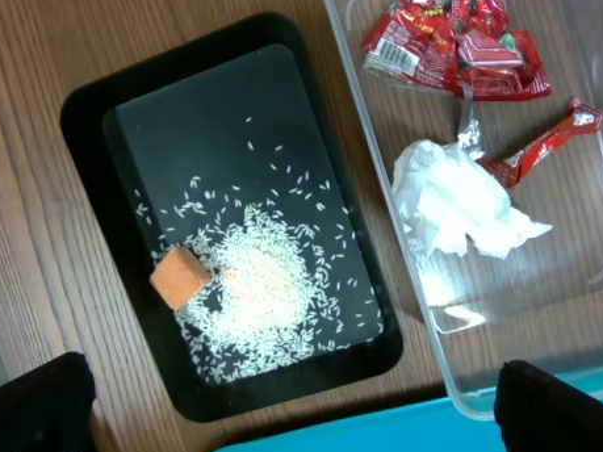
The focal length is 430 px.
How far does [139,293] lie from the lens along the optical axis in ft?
1.094

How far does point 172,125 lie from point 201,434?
26.8 centimetres

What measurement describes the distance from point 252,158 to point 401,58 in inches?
5.20

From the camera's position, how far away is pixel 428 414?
355 mm

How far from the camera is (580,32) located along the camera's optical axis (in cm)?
30.7

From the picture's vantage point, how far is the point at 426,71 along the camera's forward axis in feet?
1.011

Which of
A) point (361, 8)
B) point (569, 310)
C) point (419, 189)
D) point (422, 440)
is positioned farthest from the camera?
point (422, 440)

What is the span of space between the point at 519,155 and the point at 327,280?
16.9 cm

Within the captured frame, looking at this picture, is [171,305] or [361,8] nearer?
[361,8]

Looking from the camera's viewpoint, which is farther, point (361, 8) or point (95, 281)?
point (95, 281)

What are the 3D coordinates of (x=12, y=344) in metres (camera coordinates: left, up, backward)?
(0.261, -0.107, -0.378)

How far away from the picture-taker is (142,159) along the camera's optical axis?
34.2cm

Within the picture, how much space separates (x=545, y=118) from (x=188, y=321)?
1.058 ft

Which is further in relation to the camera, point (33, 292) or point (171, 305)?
point (33, 292)

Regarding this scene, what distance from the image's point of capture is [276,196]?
33.8 centimetres

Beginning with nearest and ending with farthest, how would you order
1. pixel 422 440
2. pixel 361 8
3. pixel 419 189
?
pixel 419 189
pixel 361 8
pixel 422 440

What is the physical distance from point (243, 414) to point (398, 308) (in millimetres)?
164

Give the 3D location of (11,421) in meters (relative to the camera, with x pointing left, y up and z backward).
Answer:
(0.047, -0.032, -0.068)

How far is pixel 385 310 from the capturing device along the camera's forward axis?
346mm

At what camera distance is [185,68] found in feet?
1.049

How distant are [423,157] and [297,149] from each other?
0.106 meters

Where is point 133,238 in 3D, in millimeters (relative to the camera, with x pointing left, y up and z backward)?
(136, -10, -343)

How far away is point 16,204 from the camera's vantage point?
35.8 centimetres
